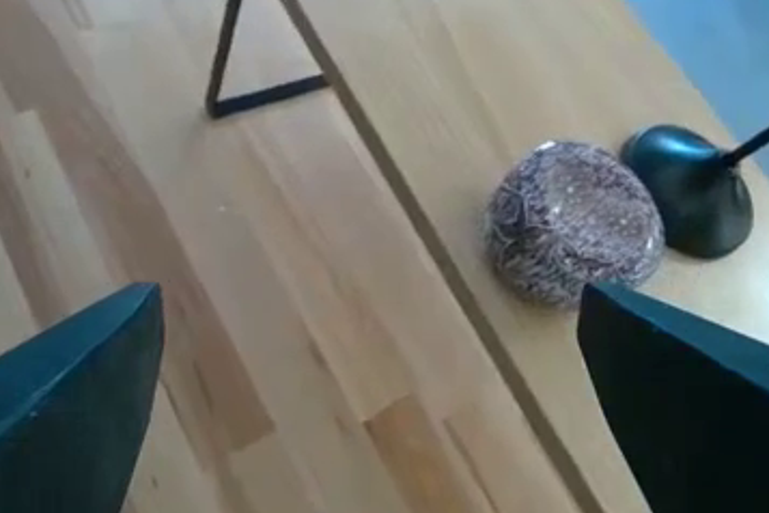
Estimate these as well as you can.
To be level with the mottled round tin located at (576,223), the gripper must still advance 0.134 meters.
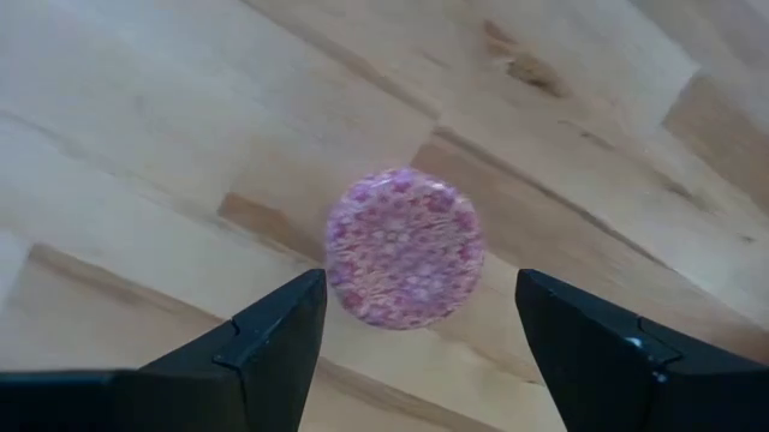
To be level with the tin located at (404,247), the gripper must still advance 0.033 meters.
